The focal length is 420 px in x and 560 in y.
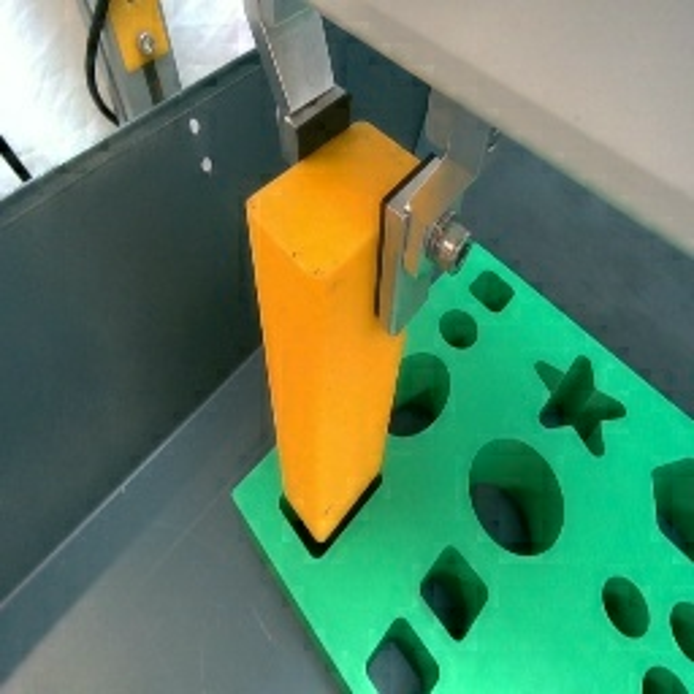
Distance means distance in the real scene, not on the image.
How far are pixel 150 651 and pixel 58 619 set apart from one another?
0.196 feet

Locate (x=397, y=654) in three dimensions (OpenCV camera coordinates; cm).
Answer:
(3.3, 13.3, 24.1)

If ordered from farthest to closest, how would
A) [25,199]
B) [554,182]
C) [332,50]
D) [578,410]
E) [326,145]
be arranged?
[554,182]
[332,50]
[578,410]
[25,199]
[326,145]

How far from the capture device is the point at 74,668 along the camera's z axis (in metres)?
0.239

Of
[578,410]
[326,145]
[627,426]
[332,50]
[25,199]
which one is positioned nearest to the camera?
[326,145]

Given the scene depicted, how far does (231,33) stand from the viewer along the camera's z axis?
37.1 cm

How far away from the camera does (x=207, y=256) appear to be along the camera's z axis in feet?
0.953

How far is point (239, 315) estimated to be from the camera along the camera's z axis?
0.323 metres

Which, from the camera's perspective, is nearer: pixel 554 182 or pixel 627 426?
pixel 627 426

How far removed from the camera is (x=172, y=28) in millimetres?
336

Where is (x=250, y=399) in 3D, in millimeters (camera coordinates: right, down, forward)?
(-67, 30, 321)

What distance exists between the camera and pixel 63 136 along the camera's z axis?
30.1 centimetres

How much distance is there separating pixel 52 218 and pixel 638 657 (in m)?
0.336

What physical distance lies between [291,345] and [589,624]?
0.610 feet

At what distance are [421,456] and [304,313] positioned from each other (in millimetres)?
149

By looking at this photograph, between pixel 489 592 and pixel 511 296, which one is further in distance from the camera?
pixel 511 296

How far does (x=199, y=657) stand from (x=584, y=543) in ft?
0.722

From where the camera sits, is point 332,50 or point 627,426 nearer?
point 627,426

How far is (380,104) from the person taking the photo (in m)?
0.358

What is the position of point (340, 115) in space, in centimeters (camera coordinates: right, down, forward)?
(0.0, -5.4, 13.2)

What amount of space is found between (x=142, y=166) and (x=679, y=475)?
350 millimetres

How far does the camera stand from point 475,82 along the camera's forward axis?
2.94 inches

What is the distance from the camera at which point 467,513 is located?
9.12 inches
